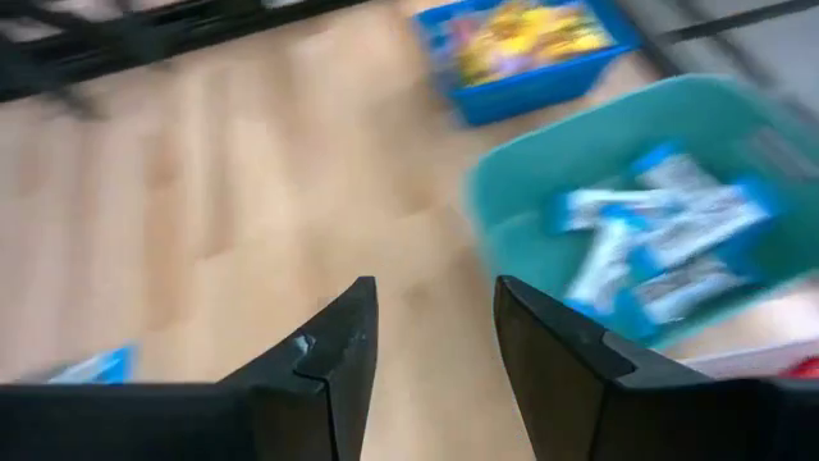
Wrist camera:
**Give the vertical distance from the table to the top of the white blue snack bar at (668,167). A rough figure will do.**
It reaches 3 cm.

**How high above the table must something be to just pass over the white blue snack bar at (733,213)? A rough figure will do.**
Its top is 4 cm up.

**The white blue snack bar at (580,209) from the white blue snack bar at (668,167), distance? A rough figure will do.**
Looks like 7 cm.

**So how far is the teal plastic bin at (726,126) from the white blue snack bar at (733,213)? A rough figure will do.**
Just about 6 cm.

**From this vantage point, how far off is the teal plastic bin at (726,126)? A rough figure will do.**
28 cm, roughly.

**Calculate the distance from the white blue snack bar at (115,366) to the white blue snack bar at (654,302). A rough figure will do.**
It comes to 37 cm.

